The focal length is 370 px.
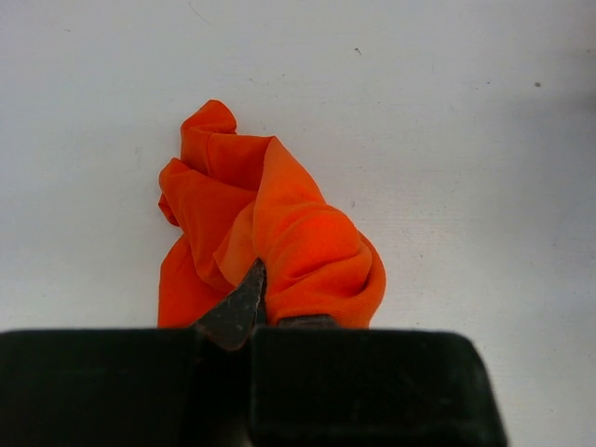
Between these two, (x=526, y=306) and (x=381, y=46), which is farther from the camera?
(x=381, y=46)

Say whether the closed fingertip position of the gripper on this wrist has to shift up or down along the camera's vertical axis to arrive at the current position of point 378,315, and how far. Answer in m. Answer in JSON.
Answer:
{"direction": "down", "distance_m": 0.074}

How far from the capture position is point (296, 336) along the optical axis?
3.5 cm

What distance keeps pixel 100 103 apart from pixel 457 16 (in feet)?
1.39

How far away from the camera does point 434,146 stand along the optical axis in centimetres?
40.0

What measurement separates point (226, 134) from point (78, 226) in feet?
0.62

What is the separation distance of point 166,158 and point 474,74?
1.178 ft

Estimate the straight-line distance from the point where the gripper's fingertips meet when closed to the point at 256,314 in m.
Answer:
0.06

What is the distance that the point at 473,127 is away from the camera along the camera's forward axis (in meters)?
0.40

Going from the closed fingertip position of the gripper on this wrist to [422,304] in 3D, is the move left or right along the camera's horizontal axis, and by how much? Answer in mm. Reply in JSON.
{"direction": "right", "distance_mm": 141}

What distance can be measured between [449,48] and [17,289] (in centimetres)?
54.4

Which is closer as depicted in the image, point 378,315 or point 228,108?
point 378,315

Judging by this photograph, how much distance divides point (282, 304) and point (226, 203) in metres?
0.26

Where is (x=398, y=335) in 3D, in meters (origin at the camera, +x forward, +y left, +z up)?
(0.034, -0.010, -0.010)

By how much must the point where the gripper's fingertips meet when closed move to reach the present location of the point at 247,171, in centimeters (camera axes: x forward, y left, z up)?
(21.6, 3.8, 7.2)

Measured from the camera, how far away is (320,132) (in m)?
0.40

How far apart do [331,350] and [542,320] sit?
1.422ft

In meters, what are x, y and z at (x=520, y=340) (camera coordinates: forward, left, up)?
(0.370, -0.235, -0.116)

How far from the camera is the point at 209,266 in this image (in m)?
0.34

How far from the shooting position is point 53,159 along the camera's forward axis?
1.317ft

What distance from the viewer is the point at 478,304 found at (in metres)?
0.38

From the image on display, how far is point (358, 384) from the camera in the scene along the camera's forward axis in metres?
0.03

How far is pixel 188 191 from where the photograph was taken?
1.172ft

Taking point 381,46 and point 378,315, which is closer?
point 378,315

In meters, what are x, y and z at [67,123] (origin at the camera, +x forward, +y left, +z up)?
(0.407, 0.251, 0.117)
